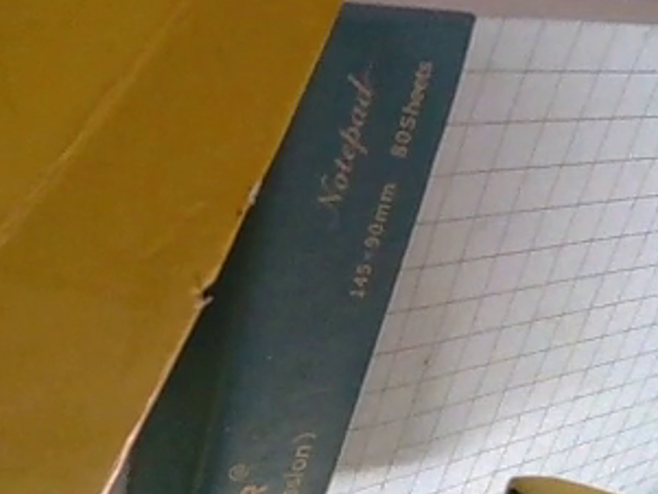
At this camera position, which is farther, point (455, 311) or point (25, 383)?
point (455, 311)

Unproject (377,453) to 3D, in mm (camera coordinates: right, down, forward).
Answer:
(6, 25, 105)

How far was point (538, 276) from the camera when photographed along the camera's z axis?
4.10 inches

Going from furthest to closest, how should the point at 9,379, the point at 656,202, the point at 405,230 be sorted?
the point at 656,202 → the point at 405,230 → the point at 9,379

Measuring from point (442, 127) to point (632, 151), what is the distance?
0.111 feet

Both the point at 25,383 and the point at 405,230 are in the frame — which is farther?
the point at 405,230

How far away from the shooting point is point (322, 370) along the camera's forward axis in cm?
8.5

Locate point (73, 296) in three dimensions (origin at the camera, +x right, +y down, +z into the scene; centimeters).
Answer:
(-1.8, 0.3, 5.9)

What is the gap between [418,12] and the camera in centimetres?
7.0

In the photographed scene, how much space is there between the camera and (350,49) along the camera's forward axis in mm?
67

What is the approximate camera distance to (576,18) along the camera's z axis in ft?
0.284

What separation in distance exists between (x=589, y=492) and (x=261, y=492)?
0.108 feet

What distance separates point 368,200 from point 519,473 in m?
0.065

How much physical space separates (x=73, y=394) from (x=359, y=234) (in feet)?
0.095

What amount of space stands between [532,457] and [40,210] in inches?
3.60

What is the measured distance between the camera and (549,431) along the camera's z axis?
0.125m

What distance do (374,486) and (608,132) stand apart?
50 millimetres

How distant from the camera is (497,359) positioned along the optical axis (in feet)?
0.356

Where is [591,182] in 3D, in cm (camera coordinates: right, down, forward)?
(3.0, -0.7, 10.0)

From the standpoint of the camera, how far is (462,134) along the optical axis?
0.084m

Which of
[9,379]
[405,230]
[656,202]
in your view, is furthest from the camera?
[656,202]

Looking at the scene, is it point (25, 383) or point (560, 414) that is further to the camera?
point (560, 414)

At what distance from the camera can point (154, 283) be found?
63mm
